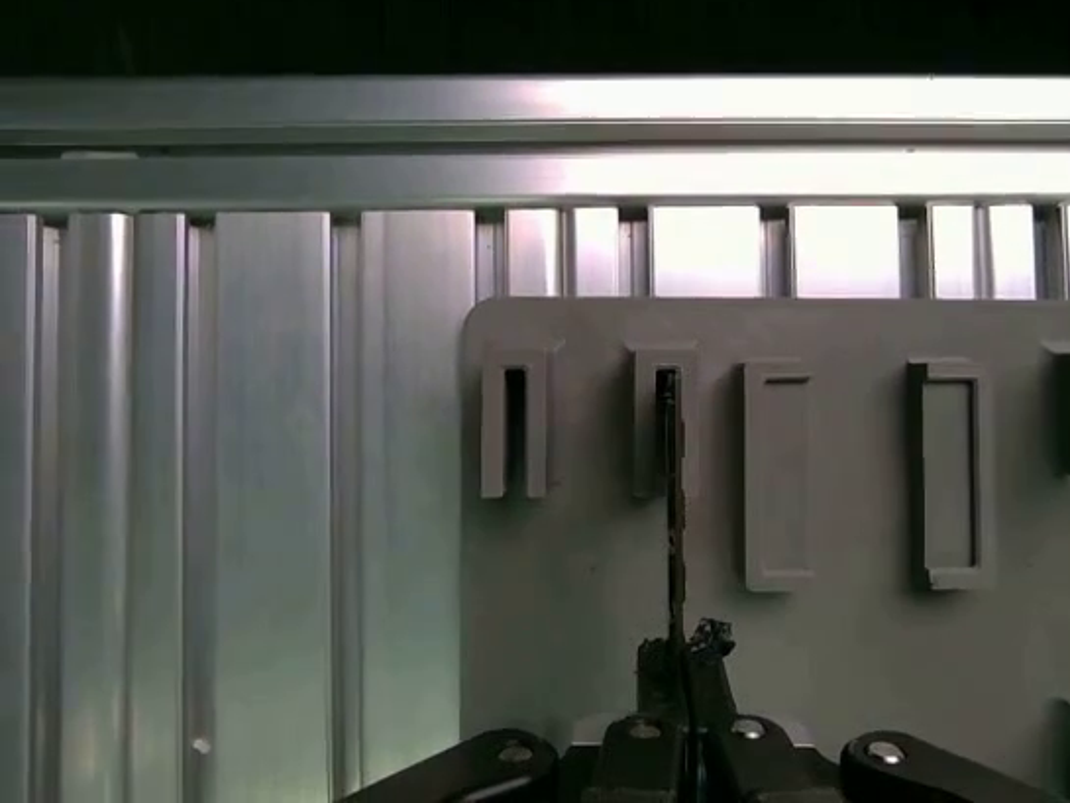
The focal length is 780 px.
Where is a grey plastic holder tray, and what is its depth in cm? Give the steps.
Position in the image: (874, 448)
Edges: (839, 749), (842, 303)
Apparent size = √((842 - 839)² + (749 - 303)²) = 446 px
True size ≈ 12.0 cm
Distance = focal length × true size / apparent size = 780 × 12.0 / 446 = 21.0 cm
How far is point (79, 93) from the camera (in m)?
0.21
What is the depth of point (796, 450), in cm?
20.2
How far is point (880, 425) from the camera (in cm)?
21.1
